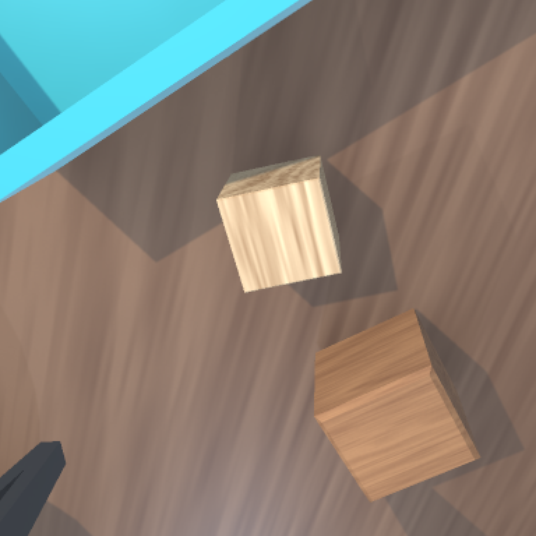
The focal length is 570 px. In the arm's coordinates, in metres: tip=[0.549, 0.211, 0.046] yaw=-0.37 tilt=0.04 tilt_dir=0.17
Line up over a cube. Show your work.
Cube: pixel (391, 408)
Spot straight below the gripper: (373, 257)
Gap right in the image ≈ 0.003 m
Gap up in the image ≈ -0.026 m
Image right, in the arm's axes = (cos(yaw), sin(yaw)) = (cos(-0.37), sin(-0.37)) = (0.932, -0.362)
Image up, in the arm's axes = (-sin(yaw), cos(yaw)) = (0.362, 0.932)
Move = gap right × image right + gap up × image up = 0.003 × (0.932, -0.362) + (-0.026) × (0.362, 0.932) = (-0.007, -0.025) m
Target = tip + move = (0.549, 0.211) + (-0.007, -0.025) = (0.542, 0.186) m
Distance to move = √((-0.007)² + (-0.025)²) = 0.026 m
Lined up to begin with (within 0.02 m)? 0.026 ≥ 0.02, so no
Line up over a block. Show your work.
Block: pixel (281, 224)
Spot straight below the gripper: (373, 257)
Gap right in the image ≈ -0.022 m
Gap up in the image ≈ 0.019 m
Image right, in the arm's axes = (cos(yaw), sin(yaw)) = (cos(-0.37), sin(-0.37)) = (0.932, -0.362)
Image up, in the arm's axes = (-sin(yaw), cos(yaw)) = (0.362, 0.932)
Move = gap right × image right + gap up × image up = -0.022 × (0.932, -0.362) + 0.019 × (0.362, 0.932) = (-0.014, 0.026) m
Target = tip + move = (0.549, 0.211) + (-0.014, 0.026) = (0.535, 0.237) m
Distance to move = √((-0.014)² + 0.026²) = 0.030 m
Lined up to begin with (within 0.02 m)? 0.030 ≥ 0.02, so no
